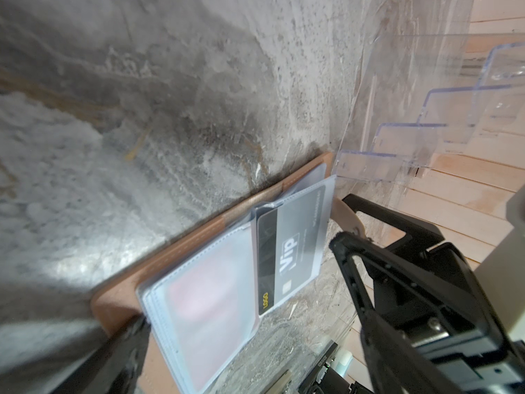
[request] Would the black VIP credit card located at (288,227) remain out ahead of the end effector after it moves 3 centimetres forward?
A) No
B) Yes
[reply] B)
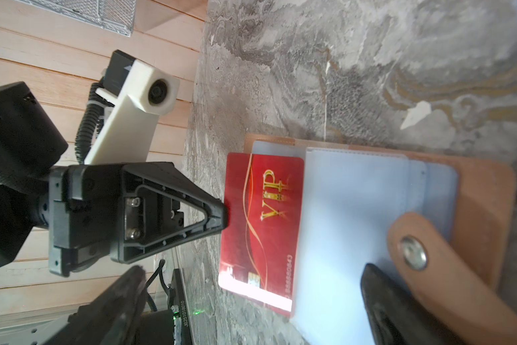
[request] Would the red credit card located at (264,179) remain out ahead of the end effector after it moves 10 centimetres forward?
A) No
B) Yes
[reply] A)
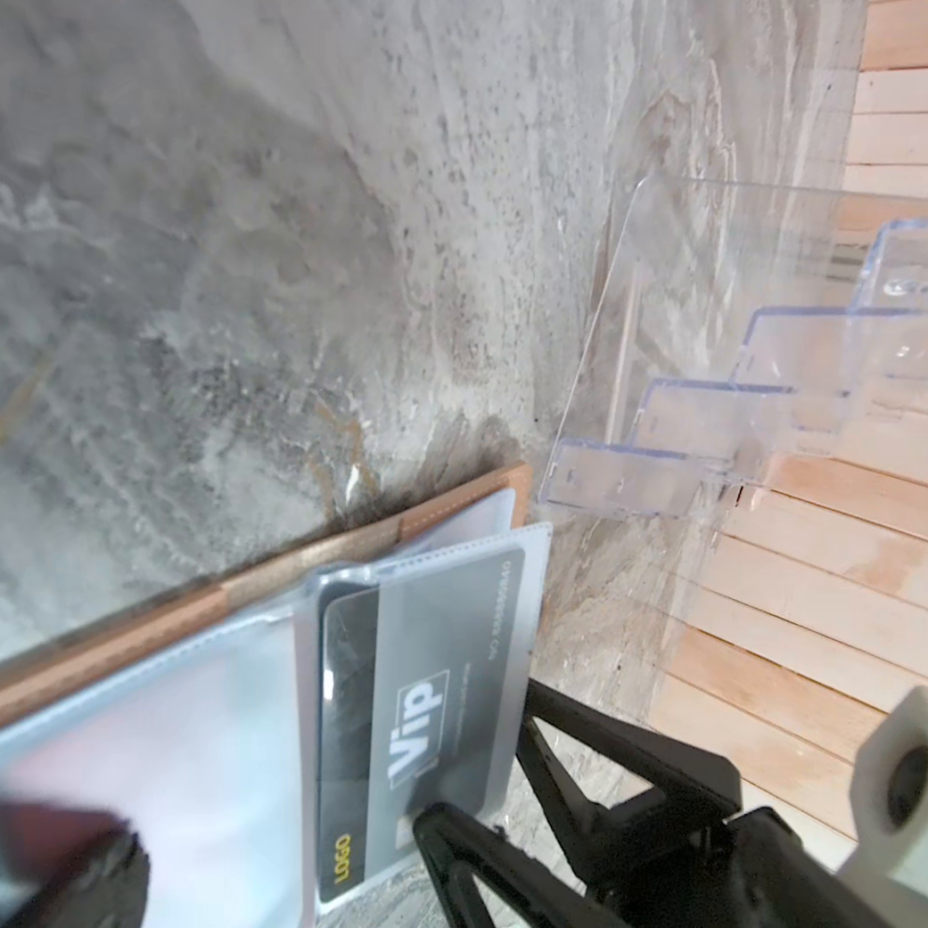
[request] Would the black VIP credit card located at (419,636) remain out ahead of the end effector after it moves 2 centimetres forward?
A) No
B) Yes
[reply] B)
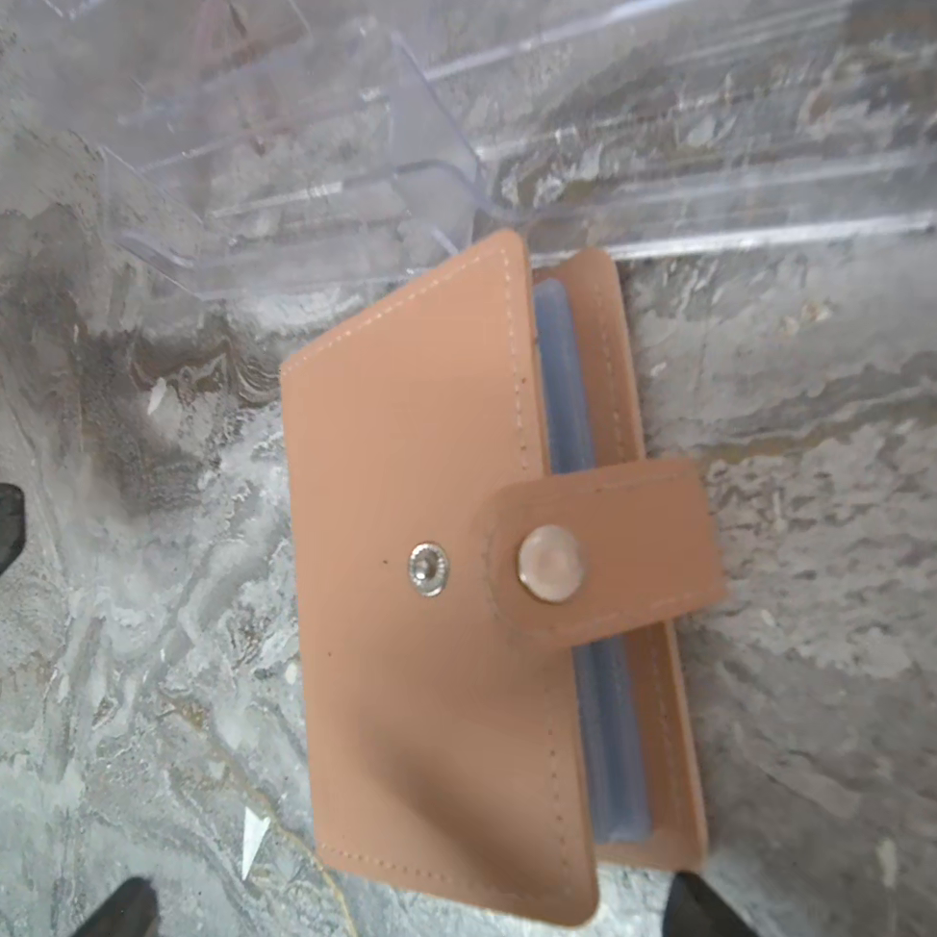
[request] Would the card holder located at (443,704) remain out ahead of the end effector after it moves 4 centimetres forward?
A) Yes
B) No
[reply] B)
